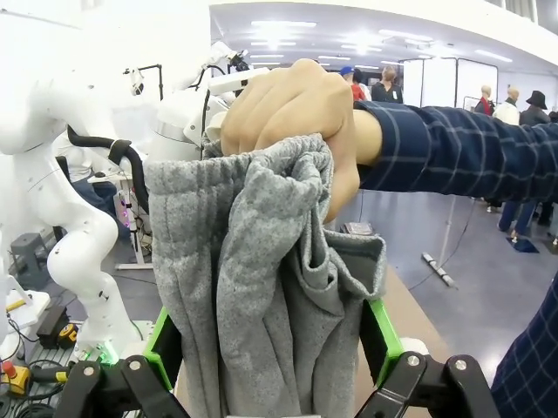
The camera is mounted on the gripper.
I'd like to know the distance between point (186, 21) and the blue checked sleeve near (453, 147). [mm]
4078 millimetres

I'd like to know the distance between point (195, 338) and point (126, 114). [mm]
2768 millimetres

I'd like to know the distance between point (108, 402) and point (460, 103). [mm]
5374 millimetres

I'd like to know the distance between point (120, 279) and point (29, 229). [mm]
1247 millimetres

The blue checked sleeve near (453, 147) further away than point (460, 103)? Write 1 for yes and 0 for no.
0

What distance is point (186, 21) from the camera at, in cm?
330.2 centimetres

